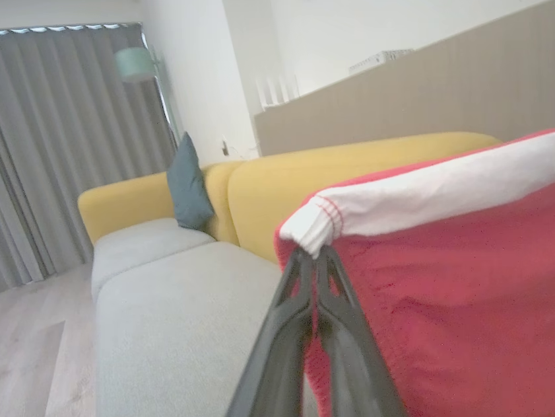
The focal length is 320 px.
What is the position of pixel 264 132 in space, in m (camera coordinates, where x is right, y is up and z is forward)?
(-0.061, 0.396, 1.734)

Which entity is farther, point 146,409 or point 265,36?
point 265,36

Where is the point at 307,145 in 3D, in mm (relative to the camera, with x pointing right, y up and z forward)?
(131, 273, 1411)

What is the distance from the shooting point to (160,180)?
8.491 feet

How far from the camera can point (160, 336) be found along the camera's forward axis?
0.73 meters

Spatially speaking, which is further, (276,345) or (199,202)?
(199,202)

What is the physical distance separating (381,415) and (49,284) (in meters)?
3.33

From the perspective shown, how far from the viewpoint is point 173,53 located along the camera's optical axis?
8.723 ft

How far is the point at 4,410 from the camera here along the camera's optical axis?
120.4 cm

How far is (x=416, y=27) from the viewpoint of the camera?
42.49 inches

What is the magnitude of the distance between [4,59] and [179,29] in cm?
167.3

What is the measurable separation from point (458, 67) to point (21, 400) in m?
1.84

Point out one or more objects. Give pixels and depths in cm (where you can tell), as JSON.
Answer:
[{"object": "teal cushion", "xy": [189, 184], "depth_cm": 172.1}, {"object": "red cloth", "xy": [483, 293]}]

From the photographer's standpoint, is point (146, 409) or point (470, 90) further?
point (470, 90)

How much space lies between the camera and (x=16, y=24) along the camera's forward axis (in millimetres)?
2884

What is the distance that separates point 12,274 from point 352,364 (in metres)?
3.70

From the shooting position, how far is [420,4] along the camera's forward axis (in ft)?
3.44

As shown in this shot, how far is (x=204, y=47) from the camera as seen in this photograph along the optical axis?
6.760 feet
